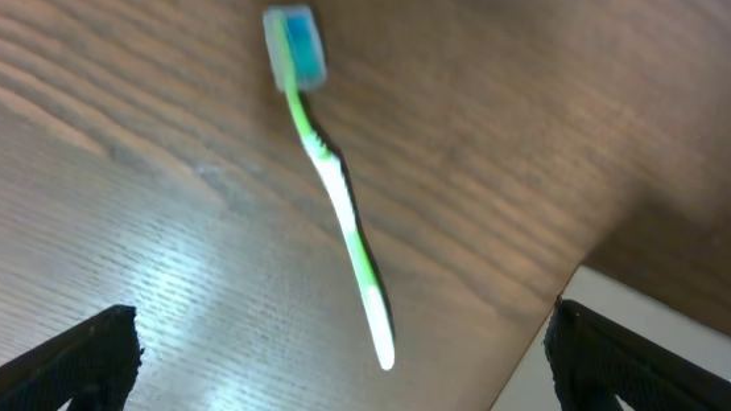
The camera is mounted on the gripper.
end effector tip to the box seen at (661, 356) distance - 6.0 centimetres.
